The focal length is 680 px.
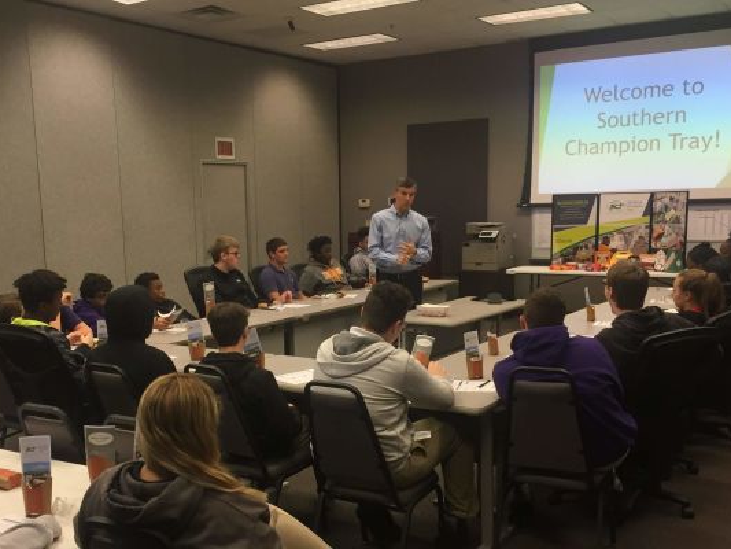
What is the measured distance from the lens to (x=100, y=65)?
709 centimetres

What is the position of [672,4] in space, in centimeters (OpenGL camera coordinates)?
(314, 275, -691)

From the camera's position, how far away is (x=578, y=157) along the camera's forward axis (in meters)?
8.29

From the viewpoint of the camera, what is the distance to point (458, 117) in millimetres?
9249

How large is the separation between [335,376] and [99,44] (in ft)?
19.0

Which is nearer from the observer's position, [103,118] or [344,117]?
[103,118]

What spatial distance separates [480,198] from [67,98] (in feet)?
16.8

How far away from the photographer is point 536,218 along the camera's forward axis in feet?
28.6

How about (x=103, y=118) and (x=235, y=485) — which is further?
(x=103, y=118)

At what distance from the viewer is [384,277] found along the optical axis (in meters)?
5.71

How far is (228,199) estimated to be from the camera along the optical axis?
853 centimetres

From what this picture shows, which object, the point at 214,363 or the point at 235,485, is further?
the point at 214,363

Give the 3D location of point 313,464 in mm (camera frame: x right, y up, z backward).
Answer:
(-213, -777, -2800)

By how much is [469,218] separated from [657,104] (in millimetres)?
2715

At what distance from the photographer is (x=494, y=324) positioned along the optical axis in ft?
20.4

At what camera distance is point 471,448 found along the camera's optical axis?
2.92 m

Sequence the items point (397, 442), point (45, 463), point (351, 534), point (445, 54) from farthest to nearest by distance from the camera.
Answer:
point (445, 54) > point (351, 534) > point (397, 442) > point (45, 463)

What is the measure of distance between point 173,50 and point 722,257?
240 inches

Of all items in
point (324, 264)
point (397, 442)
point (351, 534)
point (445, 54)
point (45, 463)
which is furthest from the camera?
point (445, 54)

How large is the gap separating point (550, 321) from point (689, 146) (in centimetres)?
589

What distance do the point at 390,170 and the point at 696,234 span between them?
4173mm

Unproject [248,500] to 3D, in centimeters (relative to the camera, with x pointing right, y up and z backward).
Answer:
(-24, -47, -143)

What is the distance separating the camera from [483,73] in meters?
8.98
